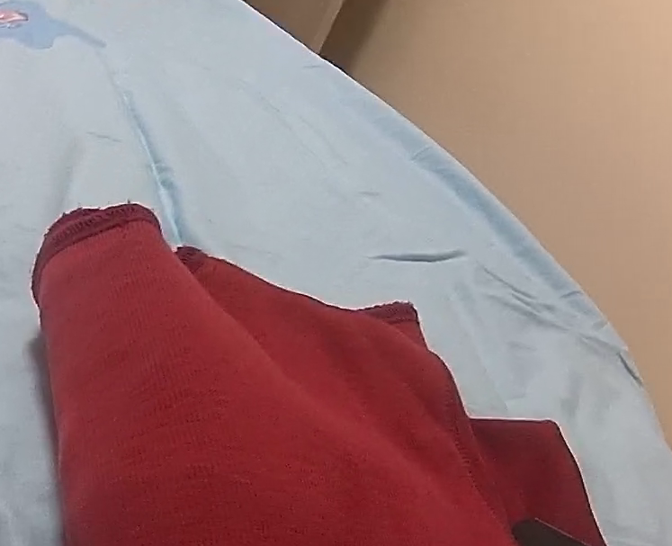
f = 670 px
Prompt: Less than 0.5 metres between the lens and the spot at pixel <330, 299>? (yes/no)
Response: Yes.

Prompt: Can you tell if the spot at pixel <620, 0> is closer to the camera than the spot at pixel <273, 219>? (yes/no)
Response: No.

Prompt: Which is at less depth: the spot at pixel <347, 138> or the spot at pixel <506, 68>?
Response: The spot at pixel <347, 138> sits closer.

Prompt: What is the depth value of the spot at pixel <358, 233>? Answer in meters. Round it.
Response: 0.48 metres or so.

